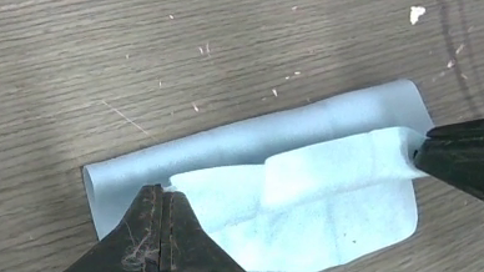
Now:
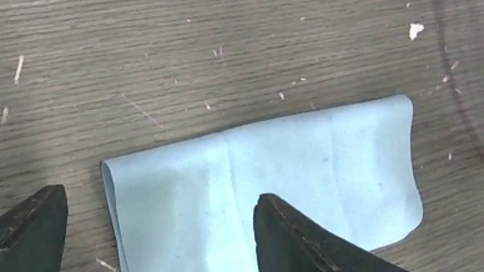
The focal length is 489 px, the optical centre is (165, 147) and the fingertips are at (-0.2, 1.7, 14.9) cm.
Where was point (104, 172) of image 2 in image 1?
[86, 183]
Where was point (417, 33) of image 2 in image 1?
[418, 16]
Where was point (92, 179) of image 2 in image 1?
[75, 192]
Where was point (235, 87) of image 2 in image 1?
[224, 86]
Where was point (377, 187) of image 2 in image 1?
[378, 182]
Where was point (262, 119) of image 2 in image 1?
[253, 116]
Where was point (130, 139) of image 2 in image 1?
[114, 148]
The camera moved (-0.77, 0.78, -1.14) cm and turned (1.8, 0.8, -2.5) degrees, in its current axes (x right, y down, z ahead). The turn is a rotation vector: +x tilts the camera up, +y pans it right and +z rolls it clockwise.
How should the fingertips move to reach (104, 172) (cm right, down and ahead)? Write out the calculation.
In image 1: (86, 183)
Lens distortion: small
Without the rotation = (86, 183) rotated by (-1.8, -0.8, 2.5) degrees = (77, 195)
Parallax in x = 77 - 104 = -27 px
Pixels from centre = 77 - 165 = -88 px
Depth = (focal length * move right - pixels from centre * move ahead) / parallax = (489 * (-0.77) - (-88) * (-1.14)) / (-27) = (-376.53 - 100.32) / (-27) = -476.85 / (-27) = 17.7 cm
Right of the camera = (x - centre x) * depth / focal length = (104 - 165) * 17.7 / 489 = -2.2 cm
Down from the camera = (y - centre y) * depth / focal length = (172 - 147) * 17.7 / 489 = 0.9 cm
Offset = (right, down, depth) - fingertips = (-2.2, 0.9, 17.7) - (-0.2, 1.7, 14.9) = (-2.0, -0.8, 2.8) cm
If I closed now, would that point be between the fingertips? no
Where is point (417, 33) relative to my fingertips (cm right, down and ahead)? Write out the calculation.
In image 1: (418, 16)
Lens distortion: small
Without the rotation = (418, 16) rotated by (-1.8, -0.8, 2.5) degrees = (413, 44)
Parallax in y = 44 - 33 = 11 px
Pixels from centre = 44 - 147 = -103 px
Depth = (focal length * move down - pixels from centre * move ahead) / parallax = (489 * 0.78 - (-103) * (-1.14)) / 11 = (381.42 - 117.42) / 11 = 264 / 11 = 24.0 cm
Right of the camera ≈ 12.5 cm
Down from the camera ≈ -5.7 cm
Offset = (right, down, depth) - fingertips = (12.5, -5.7, 24.0) - (-0.2, 1.7, 14.9) = (12.7, -7.4, 9.1) cm
If I closed now, would that point be between the fingertips? no
